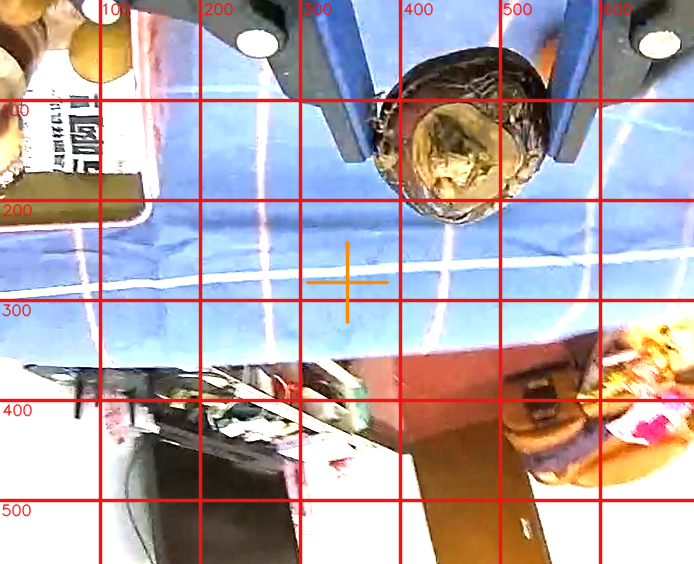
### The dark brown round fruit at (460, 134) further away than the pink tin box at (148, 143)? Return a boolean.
false

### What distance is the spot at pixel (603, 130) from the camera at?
~0.8 ft

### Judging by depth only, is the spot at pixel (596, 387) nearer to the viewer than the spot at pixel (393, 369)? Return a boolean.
true

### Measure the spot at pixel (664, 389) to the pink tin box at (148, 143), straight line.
~10.7 ft

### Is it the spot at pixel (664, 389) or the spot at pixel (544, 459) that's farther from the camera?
the spot at pixel (544, 459)

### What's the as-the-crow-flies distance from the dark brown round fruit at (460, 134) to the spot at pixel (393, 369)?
~9.1 ft

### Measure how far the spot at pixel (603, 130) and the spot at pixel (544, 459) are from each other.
~11.1 ft

